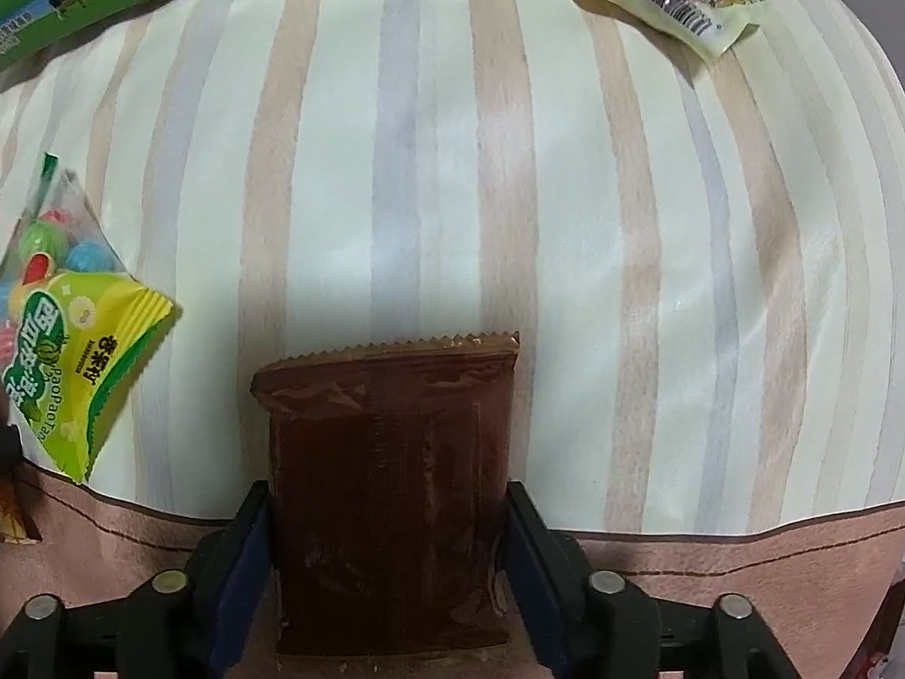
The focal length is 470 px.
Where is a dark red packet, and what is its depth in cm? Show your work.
Position in the image: (391, 440)
Edges: (274, 513), (504, 490)
Span in pixels = sqrt((504 - 274)^2 + (513 - 490)^2) = 231 px
Actual span ≈ 5.4 cm
Depth = focal length * actual span / span in pixels = 470 * 5.4 / 231 = 11.0 cm
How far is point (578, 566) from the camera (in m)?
0.080
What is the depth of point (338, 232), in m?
0.119
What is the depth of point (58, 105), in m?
0.129
